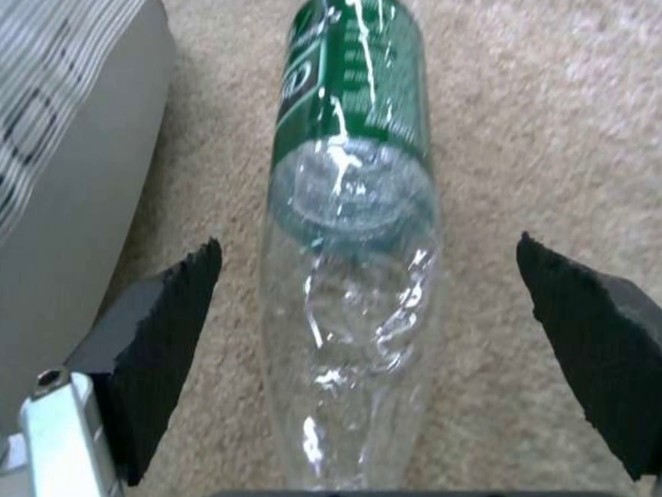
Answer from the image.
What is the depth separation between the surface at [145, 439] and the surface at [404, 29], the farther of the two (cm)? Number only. 4.2
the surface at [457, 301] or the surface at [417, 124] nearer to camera surface at [417, 124]
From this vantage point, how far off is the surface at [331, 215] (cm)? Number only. 10.1
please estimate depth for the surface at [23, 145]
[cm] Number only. 11.7
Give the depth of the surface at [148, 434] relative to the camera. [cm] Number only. 7.8
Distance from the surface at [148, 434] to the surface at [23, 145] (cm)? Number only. 8.8
